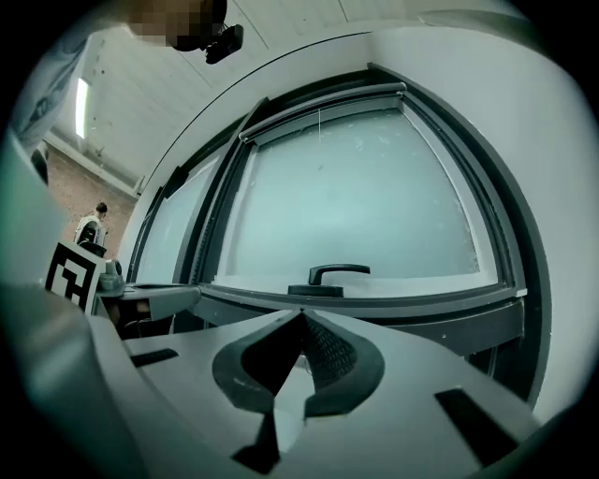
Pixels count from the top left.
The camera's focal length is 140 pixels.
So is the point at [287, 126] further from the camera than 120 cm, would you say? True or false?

False.

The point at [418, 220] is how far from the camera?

26.7 cm.

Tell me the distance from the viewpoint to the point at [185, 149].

130.1 cm.

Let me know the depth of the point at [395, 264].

26.3 cm.

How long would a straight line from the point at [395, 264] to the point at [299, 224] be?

25.9 cm.

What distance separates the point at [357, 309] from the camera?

20.5 cm.

